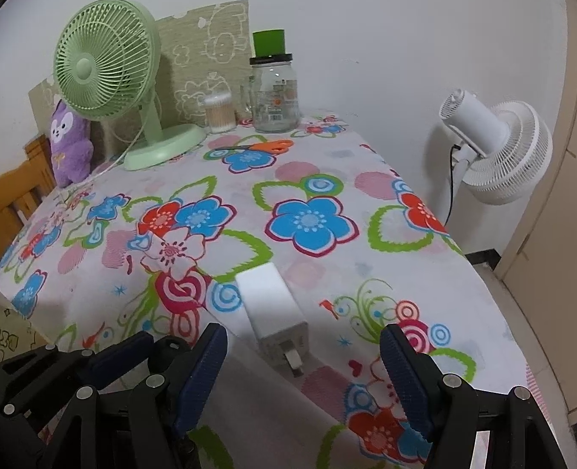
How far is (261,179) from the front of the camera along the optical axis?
0.30 m

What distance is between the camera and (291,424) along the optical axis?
11.0cm

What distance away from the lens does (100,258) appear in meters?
0.23

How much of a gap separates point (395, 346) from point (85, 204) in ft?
1.51

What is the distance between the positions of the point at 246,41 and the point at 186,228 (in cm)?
43.4

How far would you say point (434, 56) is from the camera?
1.499 ft

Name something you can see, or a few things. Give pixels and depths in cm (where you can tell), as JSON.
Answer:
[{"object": "swab container", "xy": [220, 113], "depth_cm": 45.3}, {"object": "green desk fan", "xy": [109, 79]}, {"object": "purple plush", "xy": [69, 147]}, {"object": "white fan", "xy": [497, 147], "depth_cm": 41.6}, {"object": "white charger plug", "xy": [273, 313], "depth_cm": 11.5}, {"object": "glass jar", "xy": [273, 96]}]

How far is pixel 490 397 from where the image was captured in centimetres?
5.1

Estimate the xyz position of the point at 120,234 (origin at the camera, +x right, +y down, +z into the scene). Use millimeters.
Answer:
(-189, -4, 252)

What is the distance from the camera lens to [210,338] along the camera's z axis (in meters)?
0.10

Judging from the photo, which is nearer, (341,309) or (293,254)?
(341,309)

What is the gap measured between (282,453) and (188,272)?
0.493 ft

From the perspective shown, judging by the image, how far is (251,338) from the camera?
15.2 cm

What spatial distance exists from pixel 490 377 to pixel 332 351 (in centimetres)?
10.6

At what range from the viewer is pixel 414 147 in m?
0.62

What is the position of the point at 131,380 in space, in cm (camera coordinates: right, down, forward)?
(-10.6, 9.2, 13.0)

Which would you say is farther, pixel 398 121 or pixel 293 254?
pixel 398 121

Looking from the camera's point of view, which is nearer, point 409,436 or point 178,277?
point 409,436
